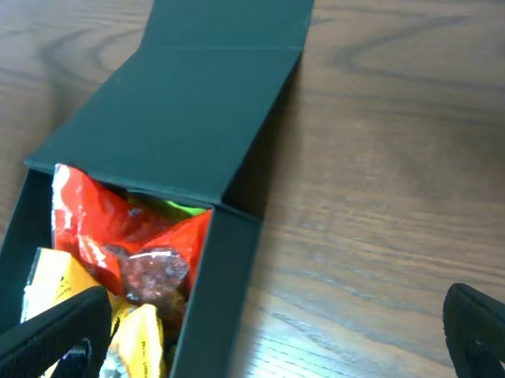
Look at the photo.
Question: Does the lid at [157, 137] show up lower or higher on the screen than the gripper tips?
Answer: Higher

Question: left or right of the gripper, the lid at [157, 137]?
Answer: Left

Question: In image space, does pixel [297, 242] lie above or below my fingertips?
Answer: Above

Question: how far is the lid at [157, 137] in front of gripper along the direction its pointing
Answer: About 19.8 cm

